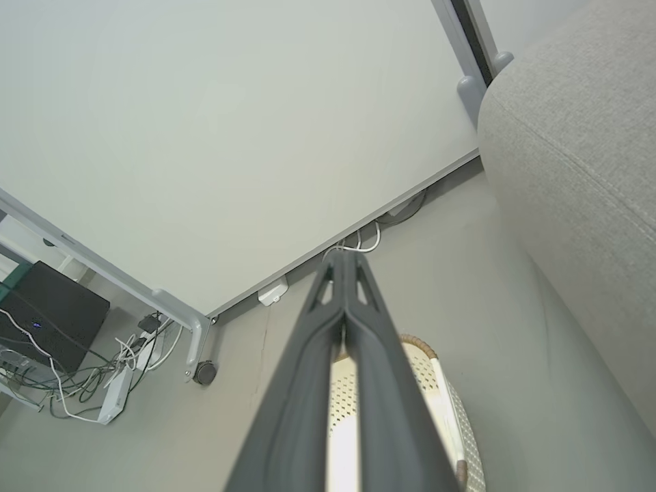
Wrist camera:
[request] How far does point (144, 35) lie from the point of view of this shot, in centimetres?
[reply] 59.2
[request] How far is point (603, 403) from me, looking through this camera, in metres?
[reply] 0.396
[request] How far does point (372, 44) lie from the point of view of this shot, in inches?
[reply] 24.2
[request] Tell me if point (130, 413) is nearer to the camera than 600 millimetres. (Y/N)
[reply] N
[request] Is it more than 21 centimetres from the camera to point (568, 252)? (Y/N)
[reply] Y
